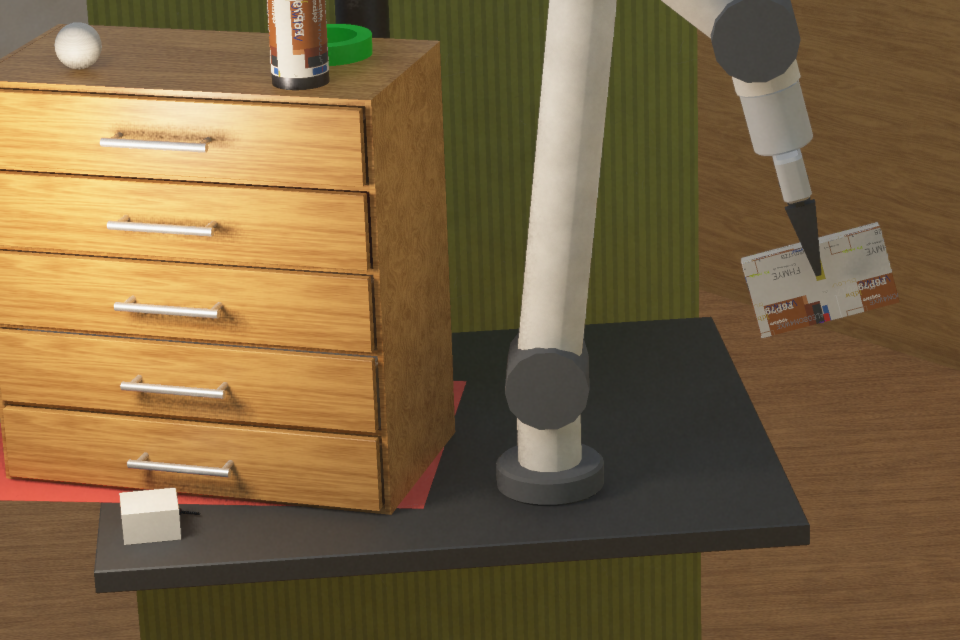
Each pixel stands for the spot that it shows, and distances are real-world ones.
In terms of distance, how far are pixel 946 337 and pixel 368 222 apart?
311.1 centimetres

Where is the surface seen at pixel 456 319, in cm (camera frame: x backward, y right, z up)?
(-422.0, -3.5, 0.1)

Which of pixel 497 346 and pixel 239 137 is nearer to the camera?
pixel 239 137

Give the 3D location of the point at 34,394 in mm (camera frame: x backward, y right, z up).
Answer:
(-3522, -556, -93)

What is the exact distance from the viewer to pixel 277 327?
3389 mm

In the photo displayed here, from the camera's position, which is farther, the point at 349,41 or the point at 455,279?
the point at 455,279

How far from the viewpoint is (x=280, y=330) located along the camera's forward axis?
11.120ft

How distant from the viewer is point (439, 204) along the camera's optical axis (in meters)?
3.548

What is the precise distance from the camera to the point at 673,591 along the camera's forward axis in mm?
4409

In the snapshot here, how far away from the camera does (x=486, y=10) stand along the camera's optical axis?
406.0 centimetres

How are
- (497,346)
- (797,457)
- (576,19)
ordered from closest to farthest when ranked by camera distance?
(576,19) → (497,346) → (797,457)

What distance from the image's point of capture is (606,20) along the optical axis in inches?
129.01

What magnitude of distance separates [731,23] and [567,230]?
320 millimetres

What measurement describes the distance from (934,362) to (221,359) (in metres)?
3.122

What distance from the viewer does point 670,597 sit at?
441.3cm

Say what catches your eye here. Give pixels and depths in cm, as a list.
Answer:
- ball (78, 45): 340.1 cm

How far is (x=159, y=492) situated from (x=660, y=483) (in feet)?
2.033

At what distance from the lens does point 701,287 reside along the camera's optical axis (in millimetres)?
6744
